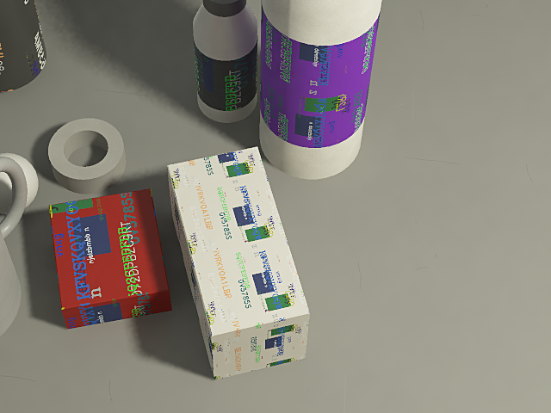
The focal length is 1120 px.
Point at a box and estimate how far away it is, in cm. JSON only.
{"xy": [108, 258], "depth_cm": 74.2}
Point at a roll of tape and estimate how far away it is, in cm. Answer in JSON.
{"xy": [82, 138], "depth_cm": 81.8}
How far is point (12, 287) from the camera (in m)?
0.73
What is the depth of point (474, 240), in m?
0.79
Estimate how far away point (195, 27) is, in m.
0.77
